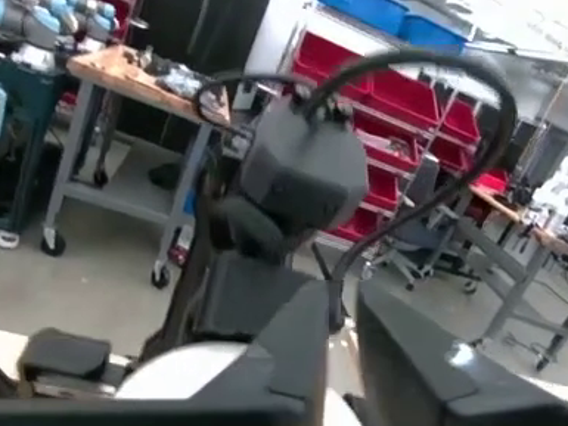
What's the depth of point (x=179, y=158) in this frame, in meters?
3.397 m.

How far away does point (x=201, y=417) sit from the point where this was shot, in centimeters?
3.3 cm.

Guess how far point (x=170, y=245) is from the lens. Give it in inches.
103.4 in.

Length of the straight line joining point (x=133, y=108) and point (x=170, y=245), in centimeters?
124.7 cm.

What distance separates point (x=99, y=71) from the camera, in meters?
2.132 m.

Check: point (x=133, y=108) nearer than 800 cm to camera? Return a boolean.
True

